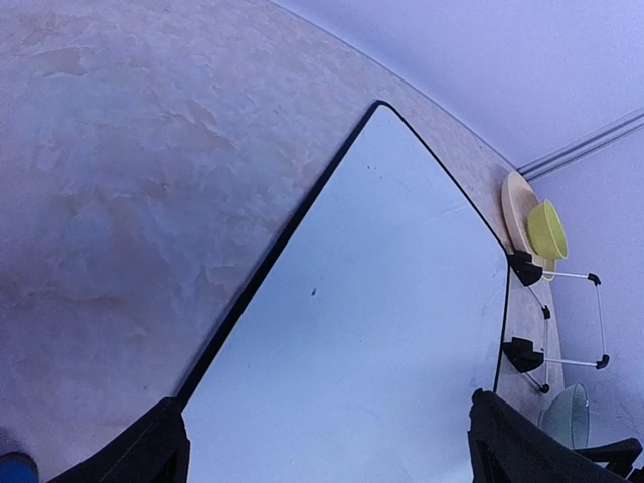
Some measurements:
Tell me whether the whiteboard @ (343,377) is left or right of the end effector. right
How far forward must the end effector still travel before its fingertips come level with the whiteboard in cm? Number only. 10.8
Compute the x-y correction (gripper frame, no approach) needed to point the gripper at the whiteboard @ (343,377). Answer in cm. right 1.4, down 10.1
